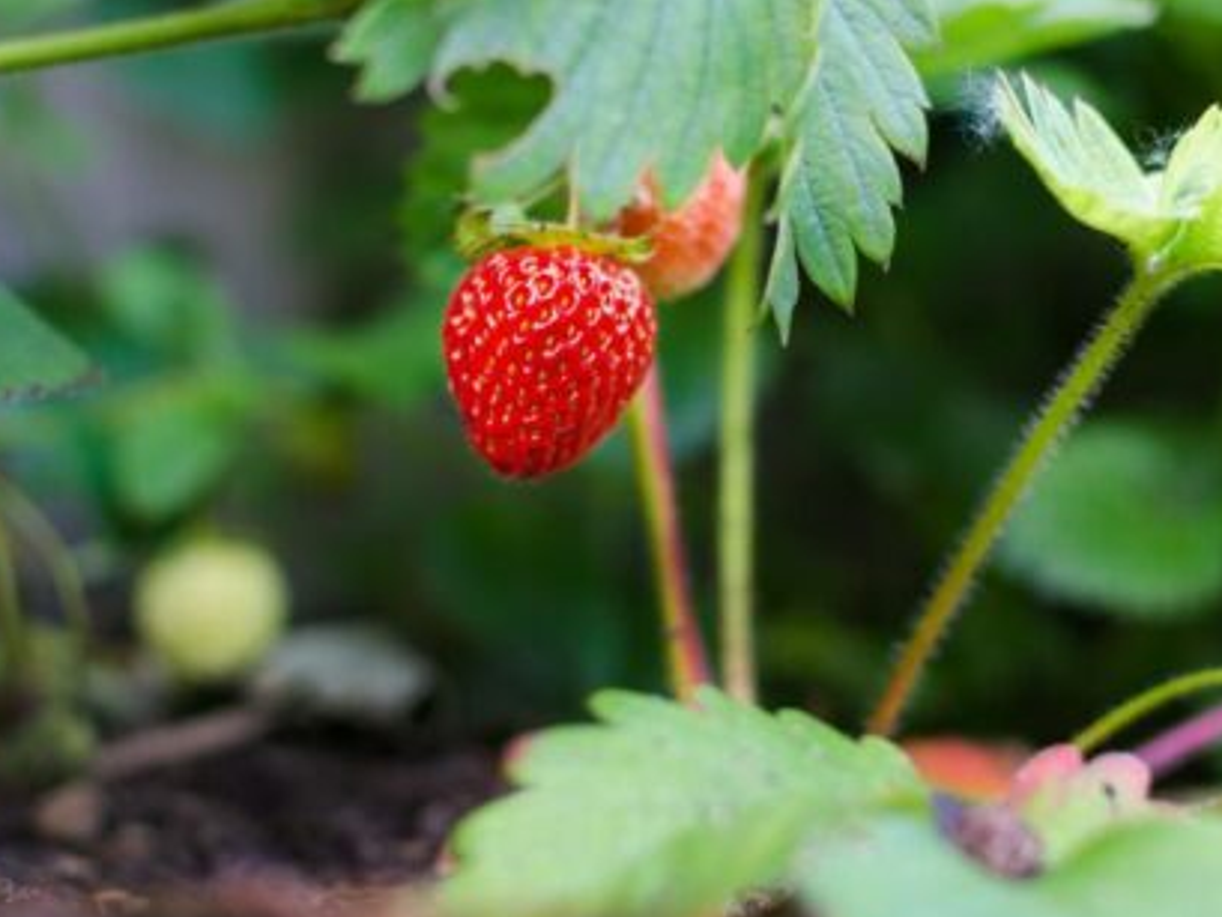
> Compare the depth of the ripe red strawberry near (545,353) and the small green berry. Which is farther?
It would be the small green berry.
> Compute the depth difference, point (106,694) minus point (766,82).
by 158 millimeters
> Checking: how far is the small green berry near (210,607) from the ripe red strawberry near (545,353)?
About 151 millimeters, straight-line.
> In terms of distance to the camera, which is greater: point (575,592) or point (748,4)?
It's point (575,592).
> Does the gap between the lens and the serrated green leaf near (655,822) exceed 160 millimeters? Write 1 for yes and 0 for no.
1
